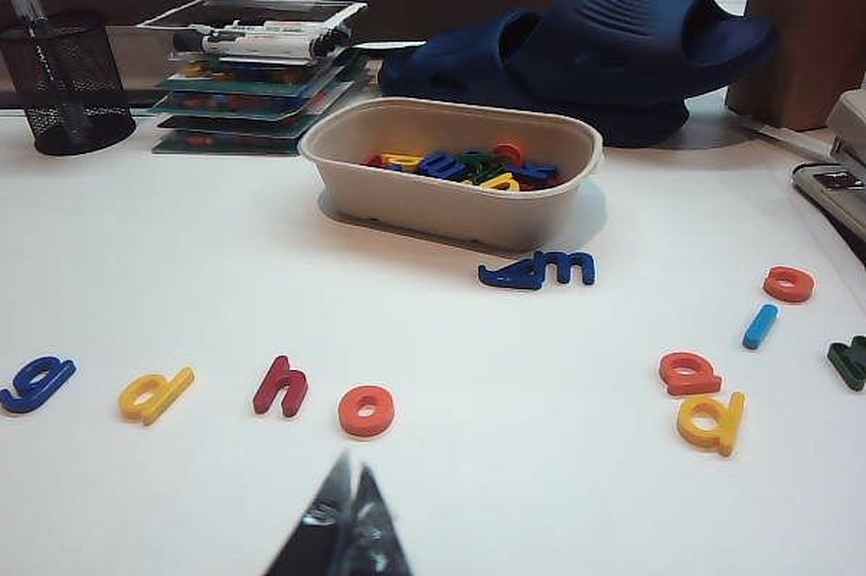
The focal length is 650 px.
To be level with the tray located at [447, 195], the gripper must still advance 27 centimetres.
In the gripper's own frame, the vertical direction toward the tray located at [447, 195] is down.
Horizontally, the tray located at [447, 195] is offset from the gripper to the right.
